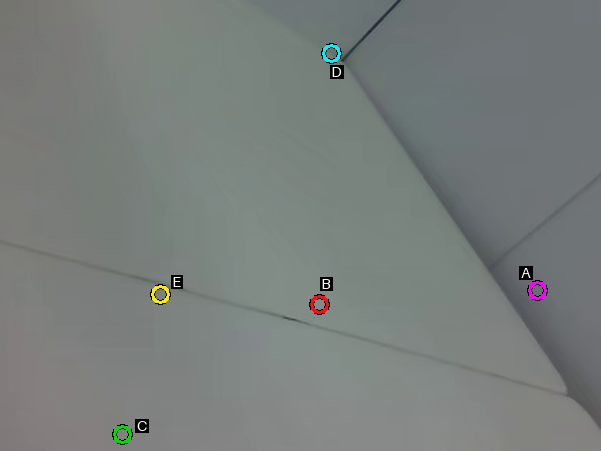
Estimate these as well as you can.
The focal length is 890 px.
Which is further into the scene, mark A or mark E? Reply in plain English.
The more distant is mark A.
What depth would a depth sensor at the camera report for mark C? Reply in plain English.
Around 0.419 m.
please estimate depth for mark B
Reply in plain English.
That's 0.676 m.
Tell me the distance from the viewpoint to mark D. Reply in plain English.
Estimated at 1.277 m.
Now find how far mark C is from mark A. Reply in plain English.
My estimate is 0.735 m.
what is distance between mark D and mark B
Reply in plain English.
My estimate is 0.674 m.
